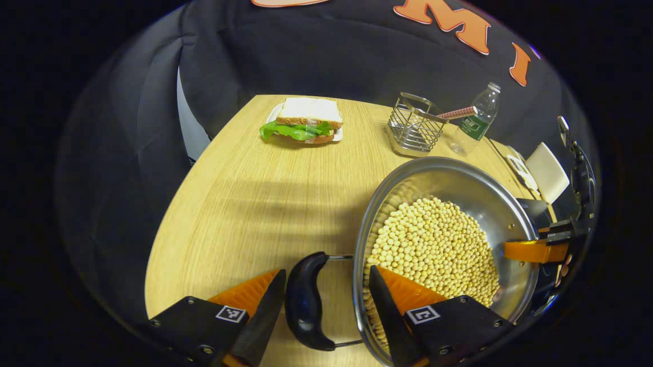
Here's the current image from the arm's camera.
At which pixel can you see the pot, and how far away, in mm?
(444, 248), 167 millimeters
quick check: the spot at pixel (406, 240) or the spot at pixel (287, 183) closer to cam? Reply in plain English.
Comparing the spot at pixel (406, 240) and the spot at pixel (287, 183), the smaller distance from the camera belongs to the spot at pixel (406, 240).
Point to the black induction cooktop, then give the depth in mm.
I'd need a view that shows the black induction cooktop, and this one doesn't.
